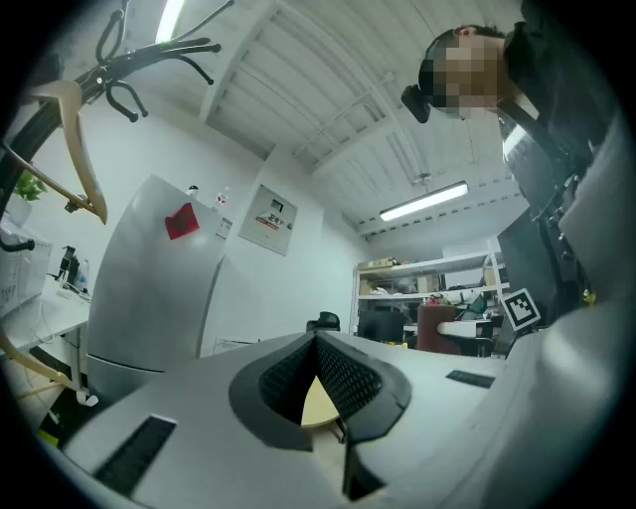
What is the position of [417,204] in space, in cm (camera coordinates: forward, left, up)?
(160.8, -125.8, 63.7)

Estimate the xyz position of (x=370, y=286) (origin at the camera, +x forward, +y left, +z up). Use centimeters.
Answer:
(232.1, -86.6, -50.8)

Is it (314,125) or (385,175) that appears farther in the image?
(385,175)

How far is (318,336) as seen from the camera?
9.9 centimetres

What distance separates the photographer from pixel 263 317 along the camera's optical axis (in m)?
1.135

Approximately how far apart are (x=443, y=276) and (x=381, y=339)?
4.922 feet

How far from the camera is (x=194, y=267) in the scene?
60.4cm

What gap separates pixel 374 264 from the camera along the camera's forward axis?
2.272 meters

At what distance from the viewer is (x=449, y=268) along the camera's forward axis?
1.808m

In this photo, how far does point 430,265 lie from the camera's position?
5.870ft

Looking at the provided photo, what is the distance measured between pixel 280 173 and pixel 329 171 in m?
0.741

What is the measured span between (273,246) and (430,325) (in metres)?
1.261

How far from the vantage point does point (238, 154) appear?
1.397 metres

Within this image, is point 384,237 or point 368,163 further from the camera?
point 384,237

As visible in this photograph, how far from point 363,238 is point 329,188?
1361 mm

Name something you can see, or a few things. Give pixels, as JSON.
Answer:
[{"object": "yellow table", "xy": [319, 405]}]

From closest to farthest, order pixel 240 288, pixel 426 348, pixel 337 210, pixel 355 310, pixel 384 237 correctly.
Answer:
pixel 426 348 → pixel 240 288 → pixel 355 310 → pixel 337 210 → pixel 384 237

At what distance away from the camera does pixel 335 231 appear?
2386mm
